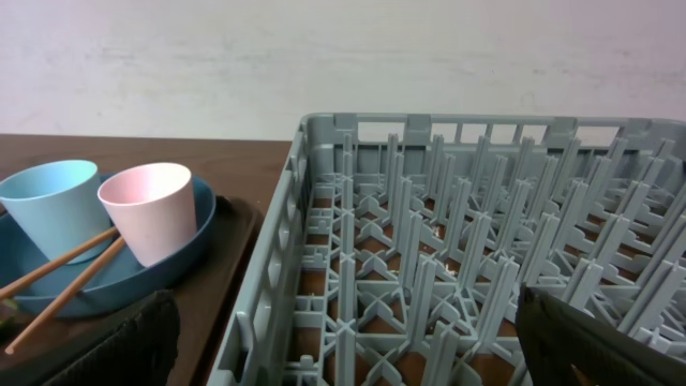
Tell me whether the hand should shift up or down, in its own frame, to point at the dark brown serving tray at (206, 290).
Down
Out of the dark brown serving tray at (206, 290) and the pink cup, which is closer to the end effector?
The dark brown serving tray
